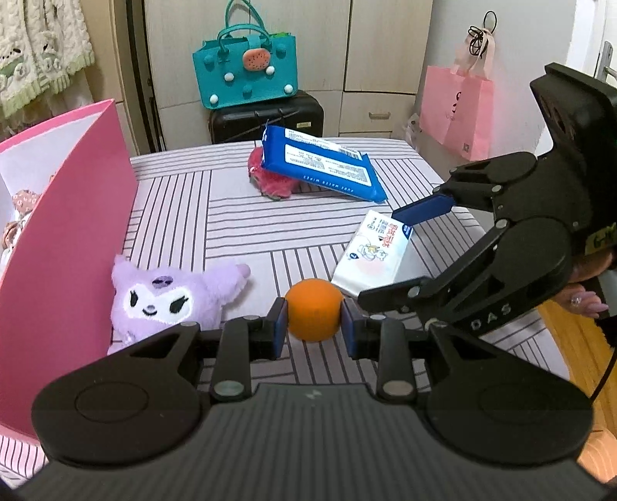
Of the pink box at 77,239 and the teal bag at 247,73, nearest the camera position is the pink box.
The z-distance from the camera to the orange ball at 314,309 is 14.6 centimeters.
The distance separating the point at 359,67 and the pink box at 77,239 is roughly 108.9 centimeters.
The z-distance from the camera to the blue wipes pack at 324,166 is 26.9 centimeters.
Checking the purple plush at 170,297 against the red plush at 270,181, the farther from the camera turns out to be the red plush.
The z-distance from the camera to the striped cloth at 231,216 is 26.1 centimeters.
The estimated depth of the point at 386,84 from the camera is 102.0 centimeters.
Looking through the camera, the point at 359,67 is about 94.8 centimeters away.
